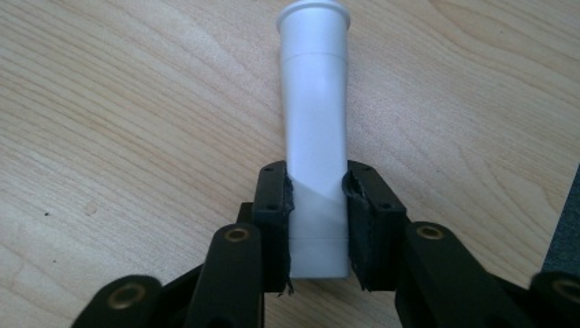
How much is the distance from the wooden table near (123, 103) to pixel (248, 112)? About 50 millimeters
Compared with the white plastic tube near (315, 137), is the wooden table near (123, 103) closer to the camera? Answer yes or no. No
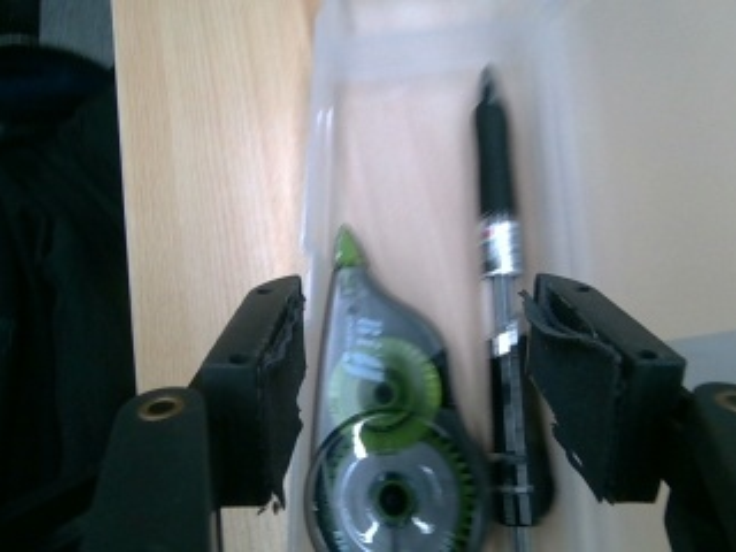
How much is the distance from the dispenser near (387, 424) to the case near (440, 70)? About 124 millimeters
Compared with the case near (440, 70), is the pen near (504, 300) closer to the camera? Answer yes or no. Yes
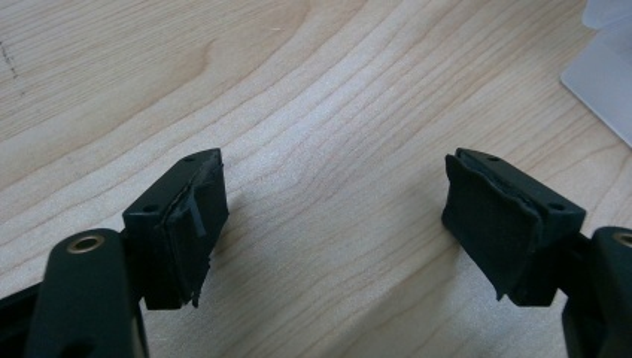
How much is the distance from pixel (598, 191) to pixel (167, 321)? About 141 millimeters
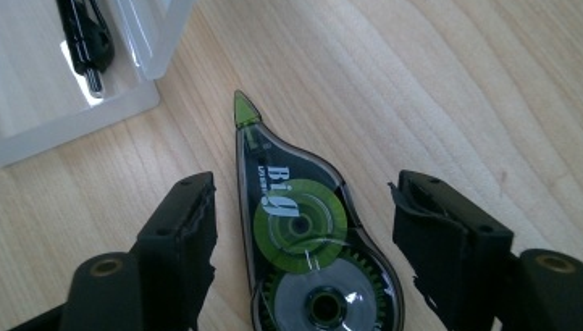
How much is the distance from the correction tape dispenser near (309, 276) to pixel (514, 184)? About 85 millimeters
